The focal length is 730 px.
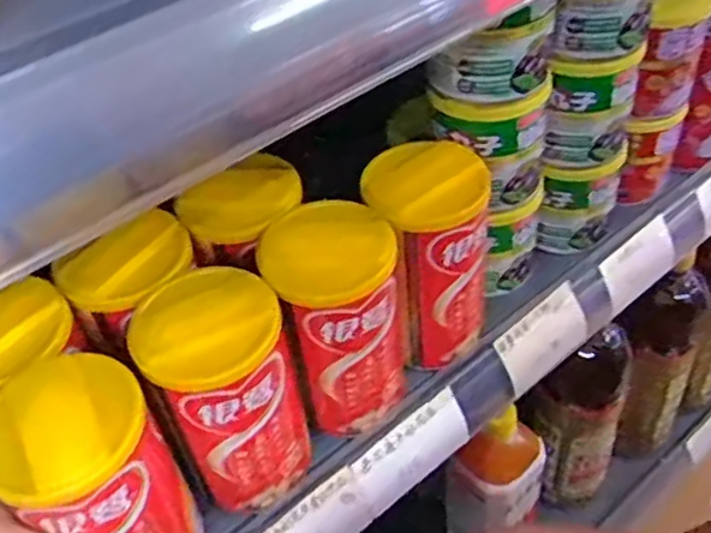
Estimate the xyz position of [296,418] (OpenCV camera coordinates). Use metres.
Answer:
(-0.031, 0.079, 0.380)

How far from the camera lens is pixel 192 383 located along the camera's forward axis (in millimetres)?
301

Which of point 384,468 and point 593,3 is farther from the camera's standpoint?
point 384,468

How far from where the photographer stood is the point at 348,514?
405 mm

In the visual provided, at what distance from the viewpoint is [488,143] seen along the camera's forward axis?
397 millimetres

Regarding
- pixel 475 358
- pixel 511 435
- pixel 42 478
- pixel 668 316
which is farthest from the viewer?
pixel 668 316

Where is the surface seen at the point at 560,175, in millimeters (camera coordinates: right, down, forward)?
(129, -57, 461)

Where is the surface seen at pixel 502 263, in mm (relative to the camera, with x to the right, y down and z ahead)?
(92, -2, 460)

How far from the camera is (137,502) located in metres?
0.301

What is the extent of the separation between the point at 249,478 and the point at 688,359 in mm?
548

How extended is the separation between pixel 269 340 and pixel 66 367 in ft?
0.276

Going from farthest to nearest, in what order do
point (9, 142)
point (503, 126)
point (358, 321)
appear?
point (503, 126) → point (358, 321) → point (9, 142)

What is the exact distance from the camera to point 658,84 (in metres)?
0.469

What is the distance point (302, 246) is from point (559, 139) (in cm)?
19.2

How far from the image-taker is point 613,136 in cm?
44.9

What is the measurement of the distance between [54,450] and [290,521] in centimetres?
15.3

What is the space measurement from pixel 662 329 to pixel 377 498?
1.428 feet

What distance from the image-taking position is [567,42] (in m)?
0.399

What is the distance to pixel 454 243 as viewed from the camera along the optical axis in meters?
0.373

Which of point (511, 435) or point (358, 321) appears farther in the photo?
point (511, 435)

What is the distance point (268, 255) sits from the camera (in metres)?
0.340

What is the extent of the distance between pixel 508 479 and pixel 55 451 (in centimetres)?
44.7

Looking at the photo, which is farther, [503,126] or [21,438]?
[503,126]
